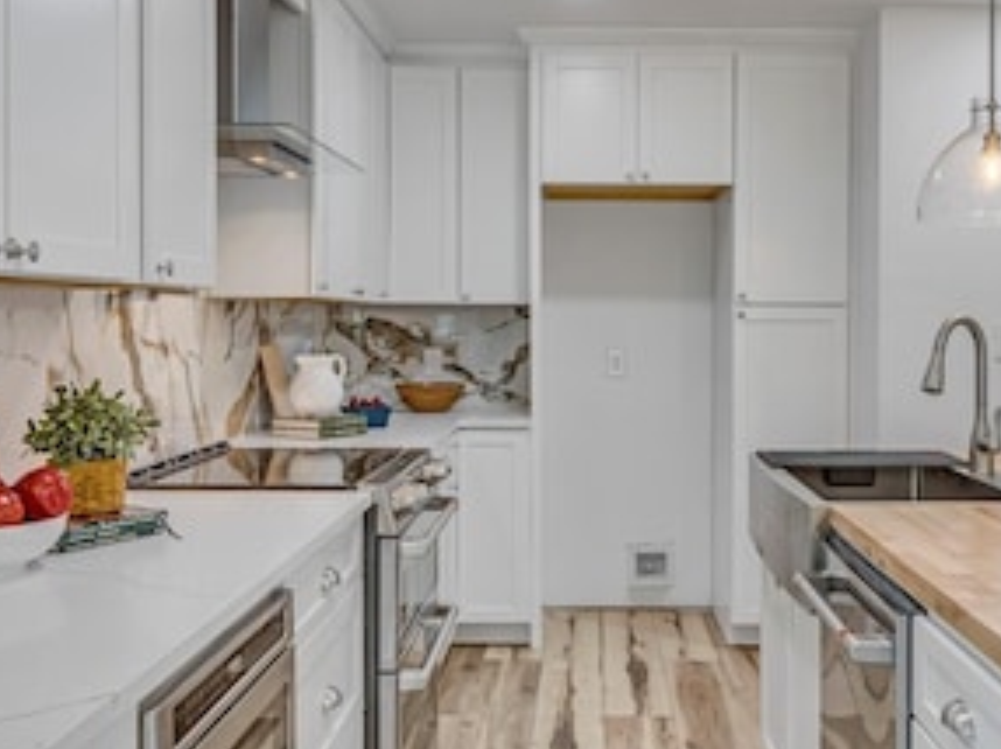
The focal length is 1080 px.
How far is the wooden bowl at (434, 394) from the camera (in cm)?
443.4
